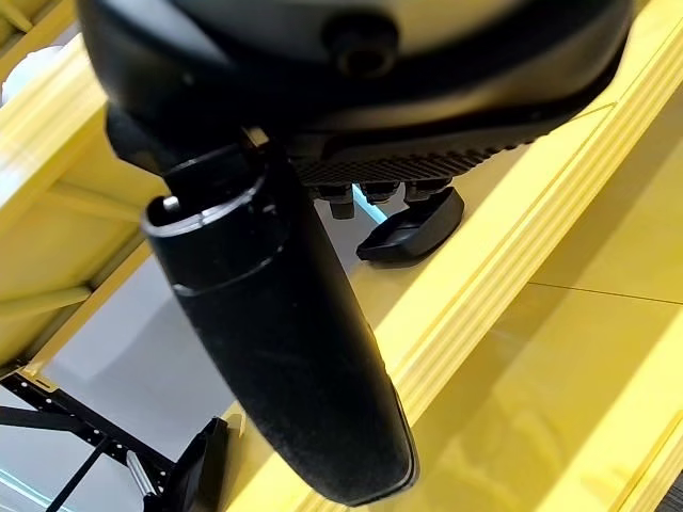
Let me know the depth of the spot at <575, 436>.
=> 46.2 cm.
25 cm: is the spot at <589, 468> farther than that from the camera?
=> Yes.
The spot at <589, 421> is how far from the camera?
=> 46.1 cm.
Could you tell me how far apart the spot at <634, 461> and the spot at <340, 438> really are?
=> 54.1 cm.
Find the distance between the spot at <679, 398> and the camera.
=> 40.9 cm.
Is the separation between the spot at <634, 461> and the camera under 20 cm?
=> No.
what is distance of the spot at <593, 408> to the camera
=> 46.8 cm.
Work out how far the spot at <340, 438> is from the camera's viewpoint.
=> 7.1 cm.
